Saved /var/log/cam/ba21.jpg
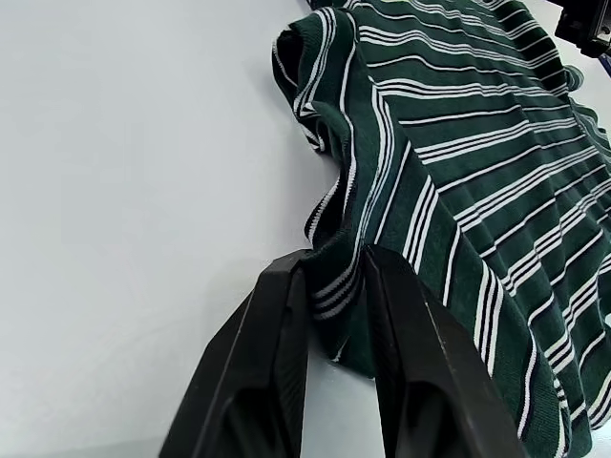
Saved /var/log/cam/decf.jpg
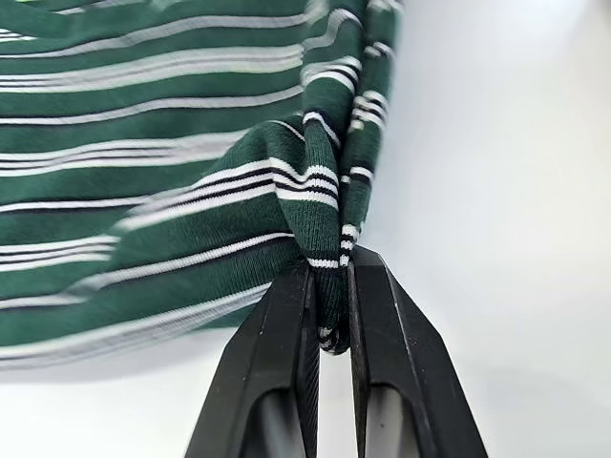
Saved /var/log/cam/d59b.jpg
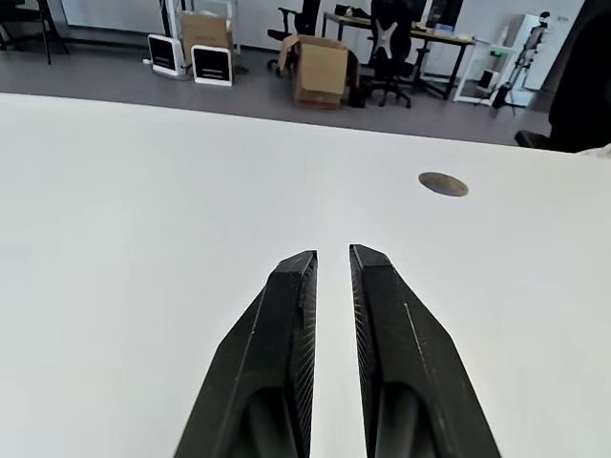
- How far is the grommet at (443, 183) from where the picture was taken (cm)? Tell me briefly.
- Approximately 35.3 cm.
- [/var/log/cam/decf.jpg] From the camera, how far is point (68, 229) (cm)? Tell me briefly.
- About 14.0 cm from the camera.
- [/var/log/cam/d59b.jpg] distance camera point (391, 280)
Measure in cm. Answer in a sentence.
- The depth is 7.1 cm.
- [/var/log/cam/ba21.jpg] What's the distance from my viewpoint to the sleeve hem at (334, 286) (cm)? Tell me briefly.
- Looks like 8.6 cm.
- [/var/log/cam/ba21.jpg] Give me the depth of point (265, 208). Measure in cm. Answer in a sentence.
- Its depth is about 11.7 cm.
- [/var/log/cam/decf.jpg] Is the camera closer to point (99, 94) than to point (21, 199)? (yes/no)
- no
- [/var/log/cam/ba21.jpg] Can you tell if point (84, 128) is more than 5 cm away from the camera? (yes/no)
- yes
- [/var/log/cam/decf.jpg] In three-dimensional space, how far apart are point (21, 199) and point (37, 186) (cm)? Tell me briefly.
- Looks like 1.0 cm.
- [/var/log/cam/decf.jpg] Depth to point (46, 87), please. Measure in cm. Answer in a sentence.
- Point (46, 87) sits about 17.3 cm away.
